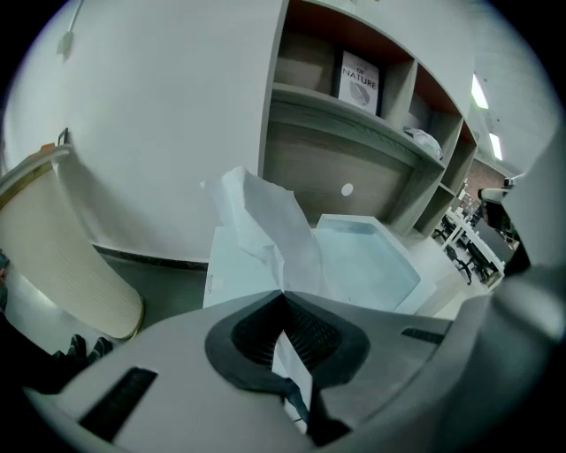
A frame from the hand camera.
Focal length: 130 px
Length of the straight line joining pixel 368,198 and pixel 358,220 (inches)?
6.7 in

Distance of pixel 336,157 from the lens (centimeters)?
38.1 cm

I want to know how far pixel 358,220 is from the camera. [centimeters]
40.0 cm

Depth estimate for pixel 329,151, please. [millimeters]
367 mm

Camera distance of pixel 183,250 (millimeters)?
610 mm

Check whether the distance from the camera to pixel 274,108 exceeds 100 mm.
yes

